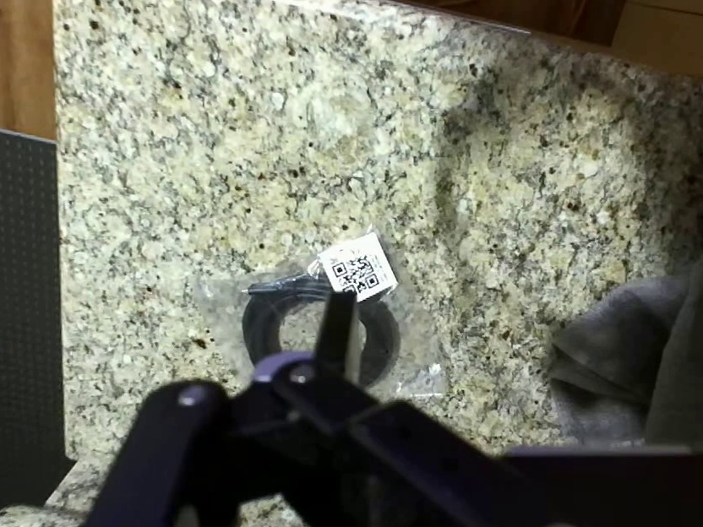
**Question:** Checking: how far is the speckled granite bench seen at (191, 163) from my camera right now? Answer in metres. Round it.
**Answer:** Around 0.50 m.

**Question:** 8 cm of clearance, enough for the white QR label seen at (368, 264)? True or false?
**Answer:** True.

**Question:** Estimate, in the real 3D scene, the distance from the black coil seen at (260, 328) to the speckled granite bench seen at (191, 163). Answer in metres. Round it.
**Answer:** Close to 0.15 m.

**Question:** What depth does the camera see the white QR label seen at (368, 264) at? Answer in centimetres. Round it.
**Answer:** Its depth is about 51 cm.

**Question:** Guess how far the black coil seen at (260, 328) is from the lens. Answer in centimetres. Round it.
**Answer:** Somewhere near 54 cm.

